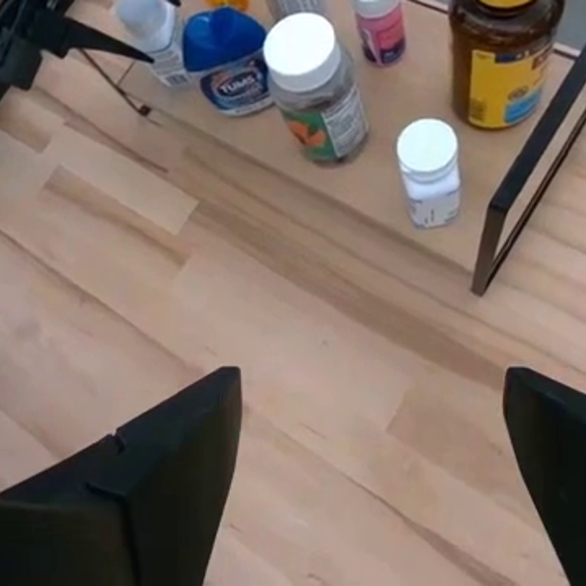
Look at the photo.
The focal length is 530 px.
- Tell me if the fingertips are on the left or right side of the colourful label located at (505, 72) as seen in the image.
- left
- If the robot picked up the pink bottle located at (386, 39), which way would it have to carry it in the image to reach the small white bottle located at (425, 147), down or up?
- down
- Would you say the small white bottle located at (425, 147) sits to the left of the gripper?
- no
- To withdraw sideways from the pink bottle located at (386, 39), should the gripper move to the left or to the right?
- left
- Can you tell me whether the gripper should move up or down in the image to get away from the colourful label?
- down
